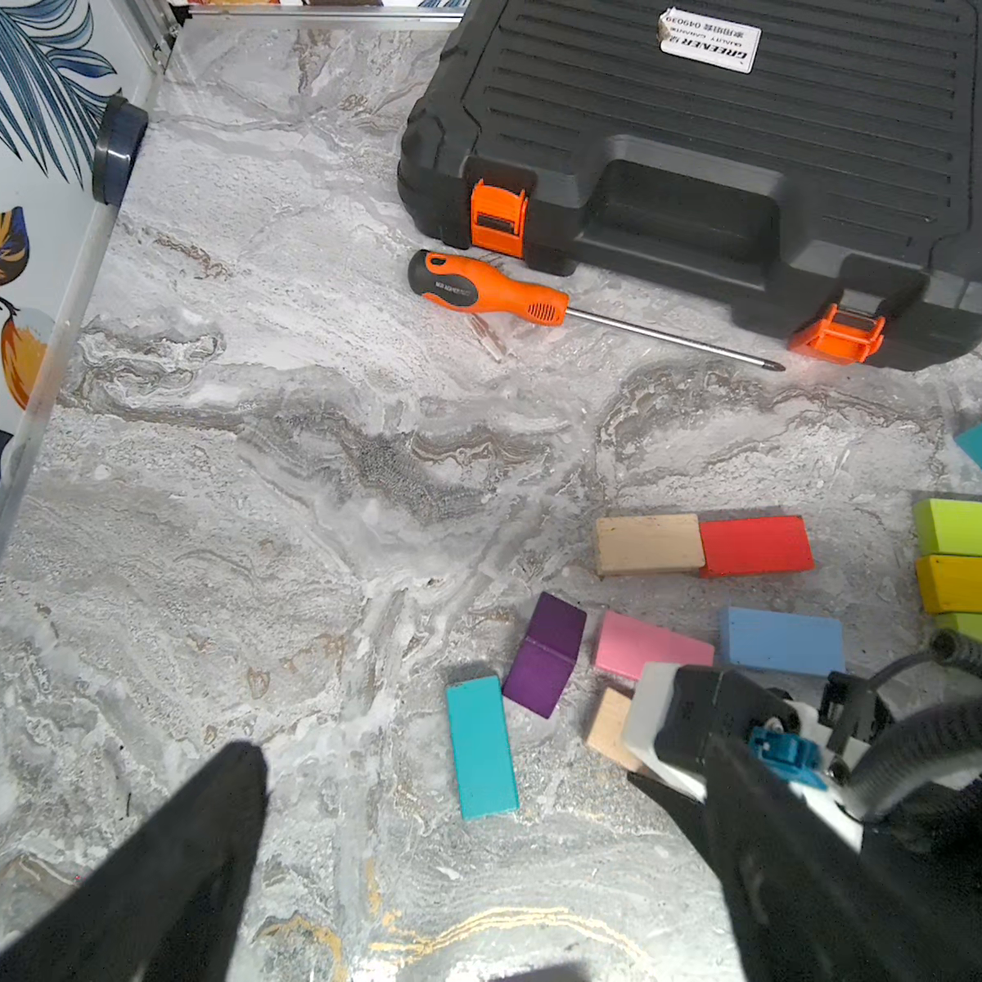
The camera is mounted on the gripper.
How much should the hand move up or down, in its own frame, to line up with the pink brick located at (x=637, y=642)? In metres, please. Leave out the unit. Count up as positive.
-0.128

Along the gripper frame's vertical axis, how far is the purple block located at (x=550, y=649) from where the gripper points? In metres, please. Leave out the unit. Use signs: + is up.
-0.122

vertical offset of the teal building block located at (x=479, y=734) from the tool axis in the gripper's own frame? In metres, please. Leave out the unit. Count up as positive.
-0.159

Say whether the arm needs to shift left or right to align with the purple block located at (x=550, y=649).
right

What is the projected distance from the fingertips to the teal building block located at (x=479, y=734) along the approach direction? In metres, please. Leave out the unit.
0.134

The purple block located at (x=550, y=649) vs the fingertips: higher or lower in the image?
higher

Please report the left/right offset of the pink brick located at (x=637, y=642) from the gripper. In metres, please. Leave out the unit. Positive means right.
+0.082

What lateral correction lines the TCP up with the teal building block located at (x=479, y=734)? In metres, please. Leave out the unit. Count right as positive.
-0.004

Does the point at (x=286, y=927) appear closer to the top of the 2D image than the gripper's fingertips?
no

